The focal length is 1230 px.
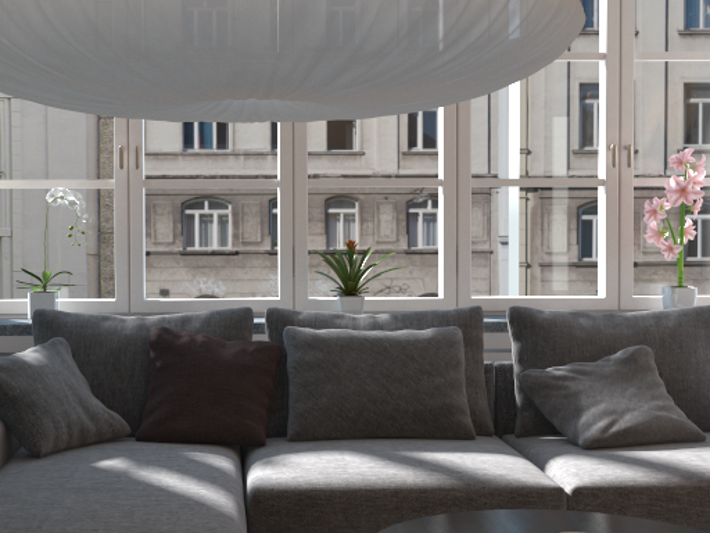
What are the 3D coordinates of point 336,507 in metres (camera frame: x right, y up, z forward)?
(-0.06, -0.72, 3.65)

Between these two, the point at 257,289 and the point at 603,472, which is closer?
the point at 603,472

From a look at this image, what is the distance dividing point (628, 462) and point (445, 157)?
5.61ft

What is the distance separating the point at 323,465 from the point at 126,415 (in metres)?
0.86

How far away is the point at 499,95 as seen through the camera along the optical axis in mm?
57880

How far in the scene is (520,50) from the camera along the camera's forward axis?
8.14 feet

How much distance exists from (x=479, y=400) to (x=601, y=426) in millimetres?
498

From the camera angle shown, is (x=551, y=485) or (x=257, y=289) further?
(x=257, y=289)

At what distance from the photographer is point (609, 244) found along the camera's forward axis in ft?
17.3

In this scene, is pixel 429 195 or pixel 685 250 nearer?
pixel 685 250

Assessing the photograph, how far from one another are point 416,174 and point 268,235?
25.9 ft

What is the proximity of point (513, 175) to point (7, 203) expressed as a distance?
3891 centimetres

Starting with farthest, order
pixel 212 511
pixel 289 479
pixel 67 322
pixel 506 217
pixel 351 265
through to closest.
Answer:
pixel 506 217, pixel 351 265, pixel 67 322, pixel 289 479, pixel 212 511

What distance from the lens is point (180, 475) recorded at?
3654mm

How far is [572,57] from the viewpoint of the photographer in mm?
5252

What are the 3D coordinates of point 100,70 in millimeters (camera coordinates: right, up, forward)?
(-491, 379, 2337)

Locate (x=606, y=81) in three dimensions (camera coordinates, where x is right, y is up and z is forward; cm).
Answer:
(105, 78, 526)

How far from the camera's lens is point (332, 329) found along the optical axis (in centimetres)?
447

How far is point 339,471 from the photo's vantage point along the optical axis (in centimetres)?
380

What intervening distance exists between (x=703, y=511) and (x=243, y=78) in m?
2.19

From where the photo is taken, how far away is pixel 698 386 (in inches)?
180

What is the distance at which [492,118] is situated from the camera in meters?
58.0

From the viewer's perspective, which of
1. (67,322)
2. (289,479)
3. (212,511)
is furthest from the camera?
(67,322)
